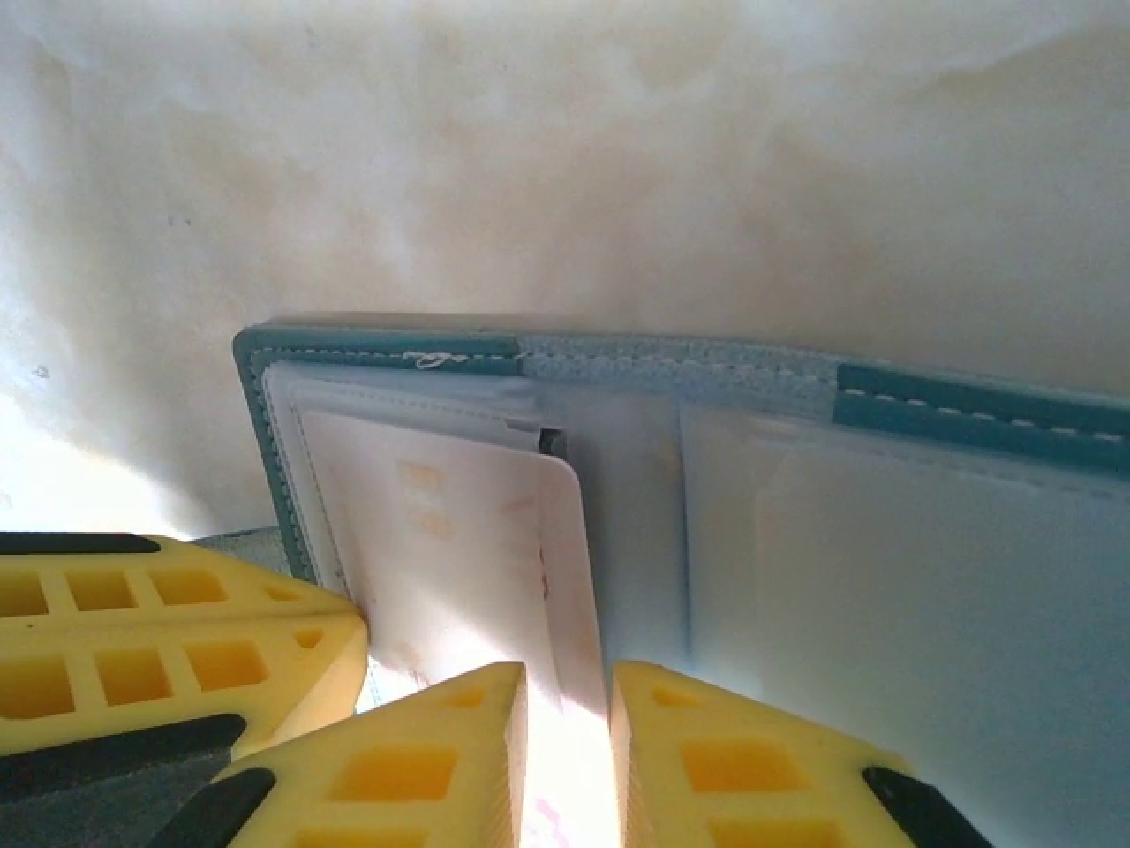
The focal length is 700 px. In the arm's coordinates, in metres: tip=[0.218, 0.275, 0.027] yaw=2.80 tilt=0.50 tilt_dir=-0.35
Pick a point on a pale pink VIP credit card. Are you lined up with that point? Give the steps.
Pale pink VIP credit card: at (461, 546)
Spot straight below the gripper: (595, 657)
Offset right in the picture ~ -0.023 m
Offset up in the picture ~ 0.011 m
Picture right, in the arm's axes = (cos(yaw), sin(yaw)) = (cos(2.80), sin(2.80)) = (-0.942, 0.335)
Picture up, in the arm's axes = (-sin(yaw), cos(yaw)) = (-0.335, -0.942)
Move = offset right * picture right + offset up * picture up = -0.023 * (-0.942, 0.335) + 0.011 * (-0.335, -0.942) = (0.018, -0.018) m
New position = tip + move = (0.218, 0.275) + (0.018, -0.018) = (0.236, 0.257) m
Length of the move = sqrt(0.018**2 + (-0.018)**2) = 0.025 m
Lined up (within 0.02 m)? 0.025 >= 0.02, so no
